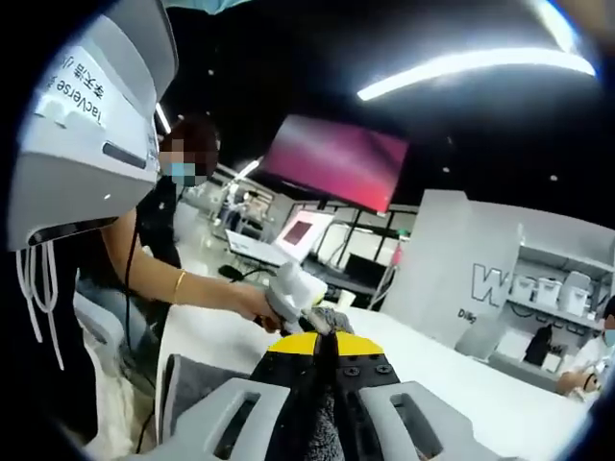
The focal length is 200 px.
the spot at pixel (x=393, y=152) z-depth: 2.5 feet.
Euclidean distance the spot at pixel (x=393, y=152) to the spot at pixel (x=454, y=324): 8.5 feet.
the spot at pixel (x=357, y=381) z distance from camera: 0.2 feet.
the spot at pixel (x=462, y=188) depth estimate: 8.3 feet.
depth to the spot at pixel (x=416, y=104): 5.6 feet.
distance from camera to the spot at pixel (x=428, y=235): 9.3 feet.
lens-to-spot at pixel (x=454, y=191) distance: 8.9 feet.
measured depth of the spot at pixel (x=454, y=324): 7.1 feet.
